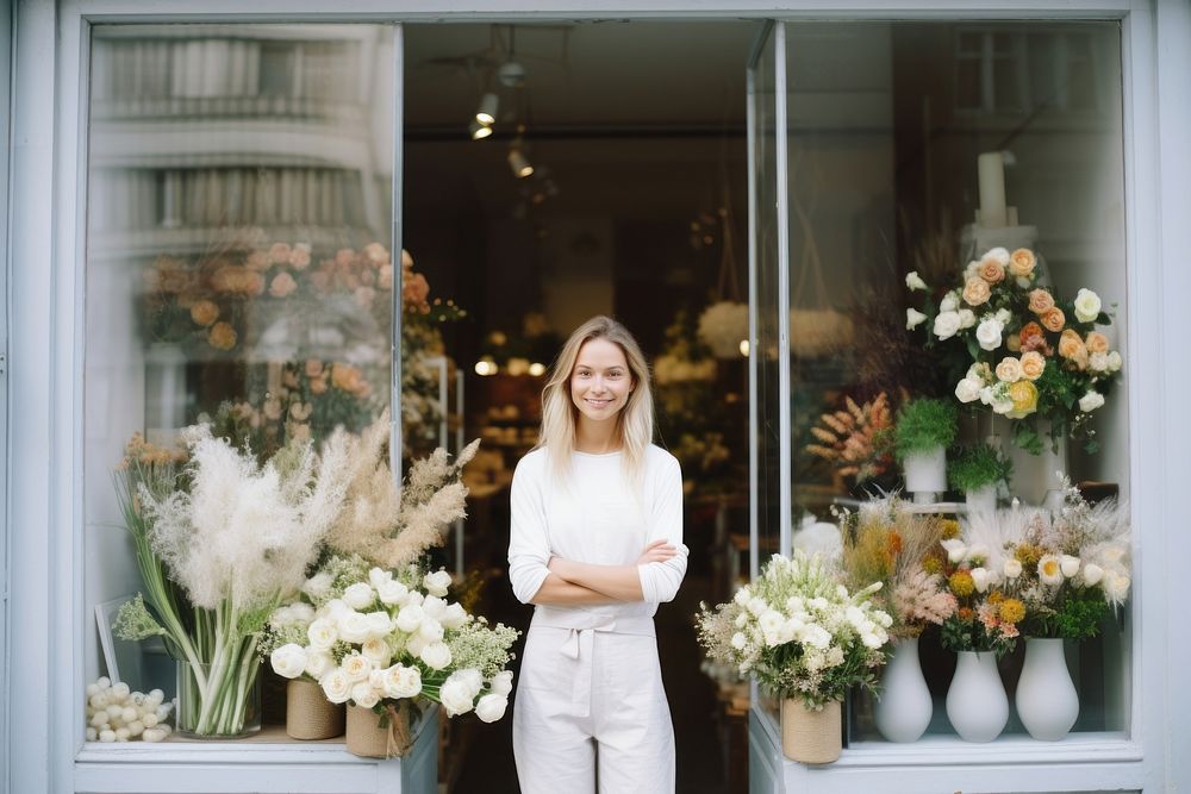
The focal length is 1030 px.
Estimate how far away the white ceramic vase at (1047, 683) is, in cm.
321.3
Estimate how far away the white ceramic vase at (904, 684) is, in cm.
319.5
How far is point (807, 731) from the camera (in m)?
2.98
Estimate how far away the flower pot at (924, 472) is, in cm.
346.1
